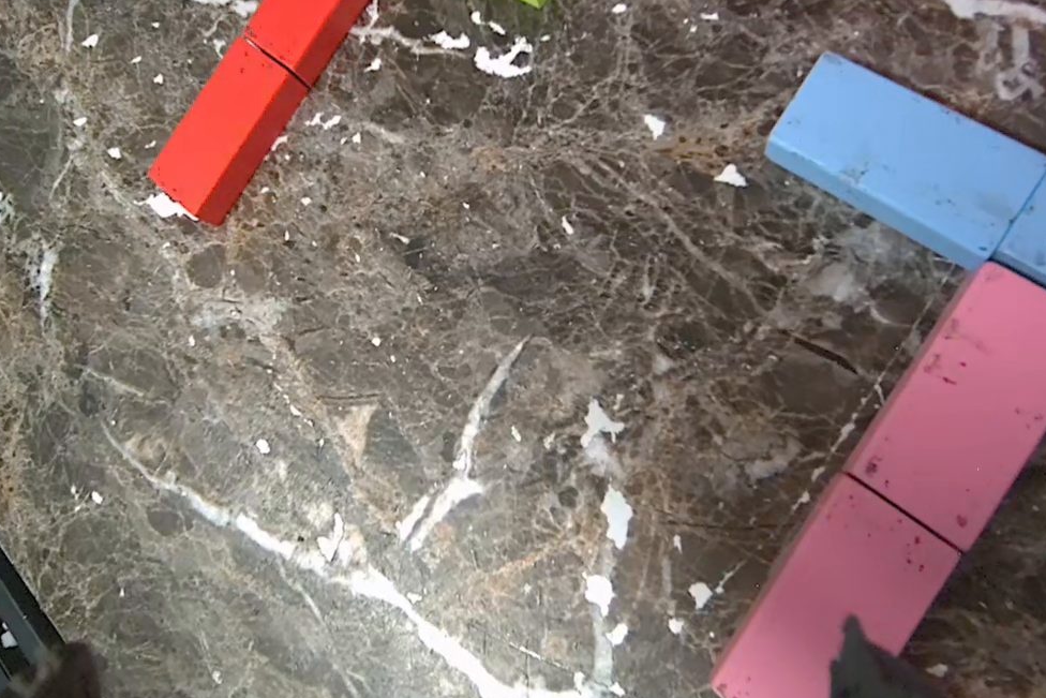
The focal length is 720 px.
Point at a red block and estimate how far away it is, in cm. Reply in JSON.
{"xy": [250, 98], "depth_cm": 26.5}
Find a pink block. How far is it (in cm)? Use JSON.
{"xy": [965, 419], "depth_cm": 17.4}
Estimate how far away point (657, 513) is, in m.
0.205
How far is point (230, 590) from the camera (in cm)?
24.3
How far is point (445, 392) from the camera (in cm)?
23.3
